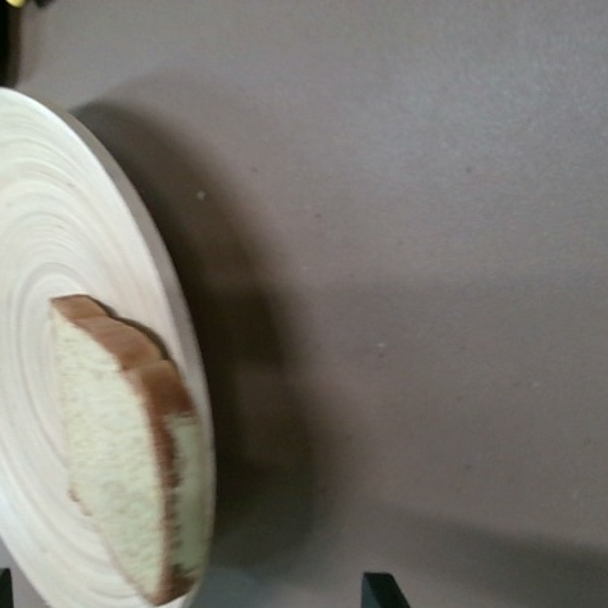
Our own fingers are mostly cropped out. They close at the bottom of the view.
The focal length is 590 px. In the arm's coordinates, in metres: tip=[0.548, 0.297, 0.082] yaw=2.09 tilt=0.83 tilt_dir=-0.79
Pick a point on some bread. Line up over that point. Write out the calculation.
Bread: at (127, 405)
Where the gripper would land: (360, 483)
Gap right in the picture ≈ -0.062 m
Gap up in the picture ≈ 0.030 m
Picture right, in the arm's axes = (cos(yaw), sin(yaw)) = (cos(2.09), sin(2.09)) = (-0.496, 0.868)
Picture up, in the arm's axes = (-sin(yaw), cos(yaw)) = (-0.868, -0.496)
Move = gap right · picture right + gap up · picture up = -0.062 · (-0.496, 0.868) + 0.030 · (-0.868, -0.496) = (0.005, -0.069) m
Goal = tip + move = (0.548, 0.297) + (0.005, -0.069) = (0.553, 0.228) m
Distance to move = √(0.005² + (-0.069)²) = 0.069 m
Lined up already (within 0.02 m)? 0.069 ≥ 0.02, so no
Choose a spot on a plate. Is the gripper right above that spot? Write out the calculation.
Plate: at (32, 214)
Where the gripper would land: (360, 483)
Gap right in the picture ≈ -0.186 m
Gap up in the picture ≈ 0.092 m
Picture right, in the arm's axes = (cos(yaw), sin(yaw)) = (cos(2.09), sin(2.09)) = (-0.496, 0.868)
Picture up, in the arm's axes = (-sin(yaw), cos(yaw)) = (-0.868, -0.496)
Move = gap right · picture right + gap up · picture up = -0.186 · (-0.496, 0.868) + 0.092 · (-0.868, -0.496) = (0.012, -0.207) m
Goal = tip + move = (0.548, 0.297) + (0.012, -0.207) = (0.560, 0.090) m
Distance to move = √(0.012² + (-0.207)²) = 0.207 m
Lined up (within 0.02 m)? 0.207 ≥ 0.02, so no
